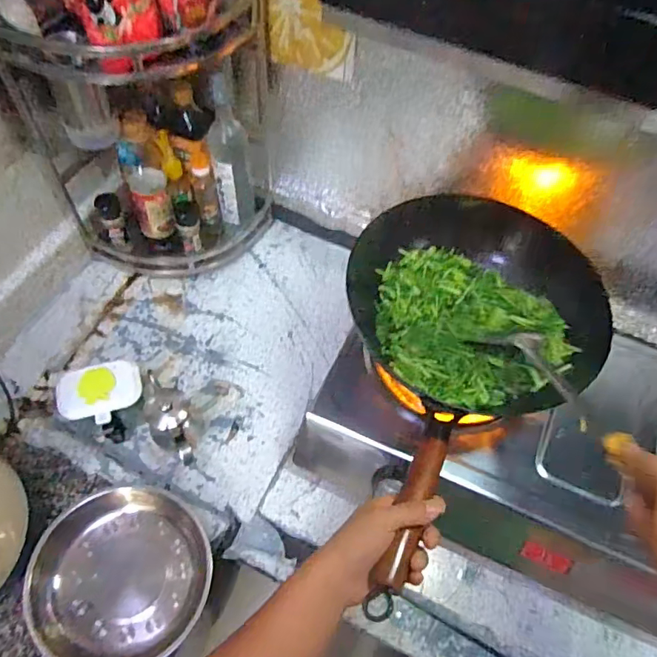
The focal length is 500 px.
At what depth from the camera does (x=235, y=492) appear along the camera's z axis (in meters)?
0.71

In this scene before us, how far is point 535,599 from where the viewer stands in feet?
2.07

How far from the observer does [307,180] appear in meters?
0.91

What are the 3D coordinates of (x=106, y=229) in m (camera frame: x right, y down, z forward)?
(-0.387, -0.165, 0.883)

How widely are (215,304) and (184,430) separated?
28.0 cm

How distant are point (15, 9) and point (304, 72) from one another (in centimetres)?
35.6

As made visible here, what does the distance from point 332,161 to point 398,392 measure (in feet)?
1.37

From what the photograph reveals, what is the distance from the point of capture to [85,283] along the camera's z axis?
34.61 inches

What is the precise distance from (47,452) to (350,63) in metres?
0.69

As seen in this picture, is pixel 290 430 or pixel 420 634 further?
pixel 290 430

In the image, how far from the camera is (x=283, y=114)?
0.83 metres

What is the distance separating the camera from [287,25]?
2.368 ft

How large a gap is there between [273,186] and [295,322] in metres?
0.25

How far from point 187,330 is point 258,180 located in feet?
0.96

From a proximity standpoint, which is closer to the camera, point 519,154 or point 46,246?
point 519,154

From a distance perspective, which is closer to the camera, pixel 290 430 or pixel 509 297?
pixel 509 297

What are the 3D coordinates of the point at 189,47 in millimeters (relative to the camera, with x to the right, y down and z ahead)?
(-178, -349, 679)

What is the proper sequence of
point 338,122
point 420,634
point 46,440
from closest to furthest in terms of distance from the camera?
point 420,634 → point 46,440 → point 338,122

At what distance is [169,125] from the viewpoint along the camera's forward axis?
834mm

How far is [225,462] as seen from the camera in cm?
73.4

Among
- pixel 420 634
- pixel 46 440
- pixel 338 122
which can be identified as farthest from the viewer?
pixel 338 122

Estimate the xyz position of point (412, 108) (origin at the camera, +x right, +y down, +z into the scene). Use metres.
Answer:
(0.114, -0.300, 0.745)

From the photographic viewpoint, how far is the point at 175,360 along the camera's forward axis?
827mm
